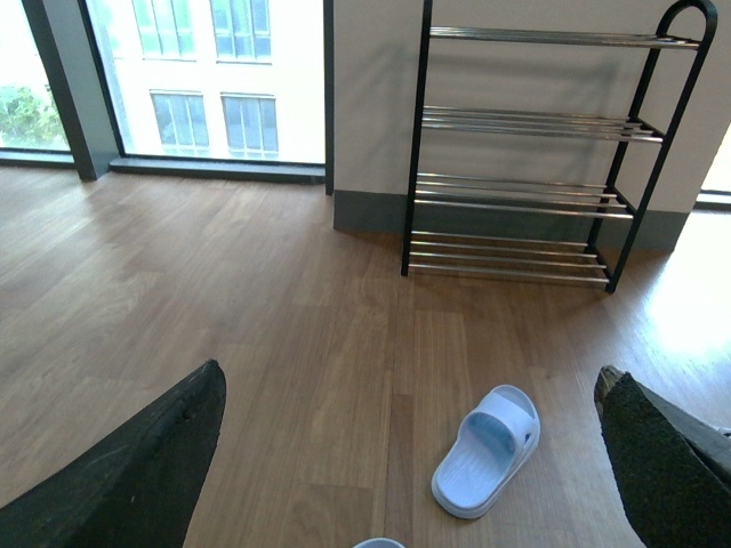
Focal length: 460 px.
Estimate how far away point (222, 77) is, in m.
1.646
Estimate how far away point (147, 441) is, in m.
0.073
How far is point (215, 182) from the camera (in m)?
1.609
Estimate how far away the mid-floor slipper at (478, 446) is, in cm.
60.5
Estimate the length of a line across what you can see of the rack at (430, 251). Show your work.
Actual size: about 49.3 cm
Edge pixels: (414, 126), (669, 147)
Apparent size = sqrt((669 - 414)^2 + (147 - 126)^2) = 256 px
